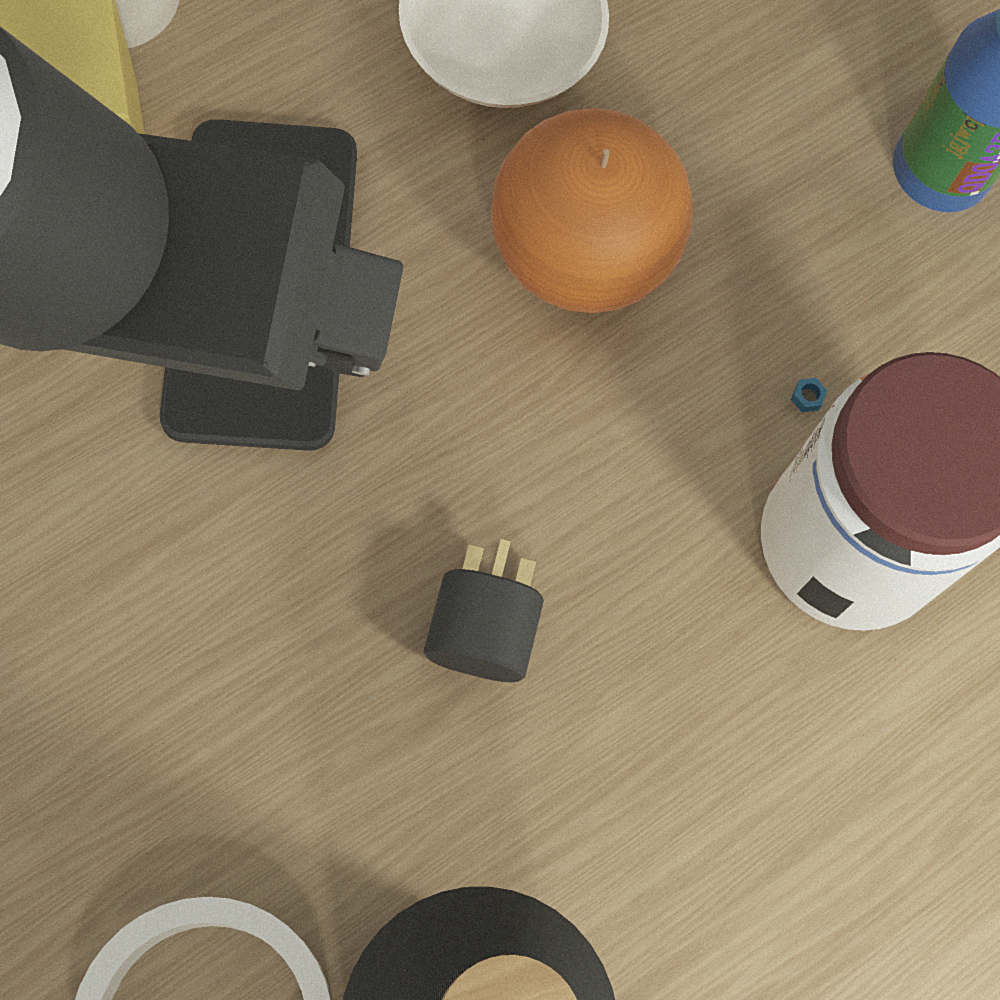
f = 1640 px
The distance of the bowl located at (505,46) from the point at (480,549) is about 0.240 m.
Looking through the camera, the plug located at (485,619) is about 0.634 m away.
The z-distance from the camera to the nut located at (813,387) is 0.707 m.
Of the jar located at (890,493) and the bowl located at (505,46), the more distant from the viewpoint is the bowl.
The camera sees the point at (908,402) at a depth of 0.580 m.
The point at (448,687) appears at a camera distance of 0.661 m.
